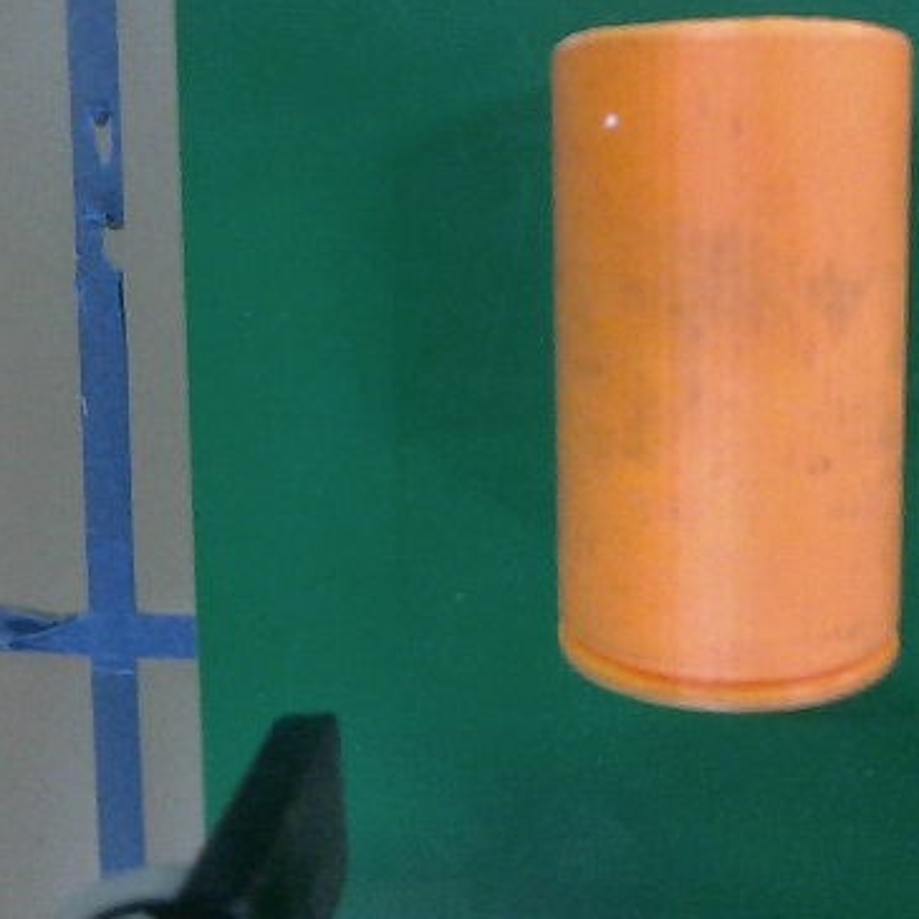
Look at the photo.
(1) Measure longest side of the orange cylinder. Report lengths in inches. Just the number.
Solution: 3
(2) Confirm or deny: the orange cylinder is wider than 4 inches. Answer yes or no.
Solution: No
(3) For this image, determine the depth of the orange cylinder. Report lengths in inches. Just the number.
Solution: 5
